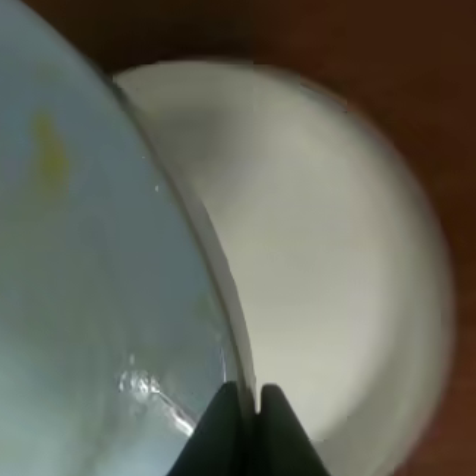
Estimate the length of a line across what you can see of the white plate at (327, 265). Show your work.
Real size ~ 16.8 cm
Edge pixels: (235, 63), (412, 444)
Size in the image = sqrt((412 - 235)**2 + (444 - 63)**2) = 420 px
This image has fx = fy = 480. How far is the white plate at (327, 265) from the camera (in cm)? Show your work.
Distance from the camera = focal length * real size / size in the image = 480 * 16.8 / 420 = 19.2 cm
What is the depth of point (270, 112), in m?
0.191
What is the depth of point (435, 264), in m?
0.178
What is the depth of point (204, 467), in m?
0.061
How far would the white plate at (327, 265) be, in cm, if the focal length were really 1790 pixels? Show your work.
Distance from the camera = focal length * real size / size in the image = 1790 * 16.8 / 420 = 71.6 cm
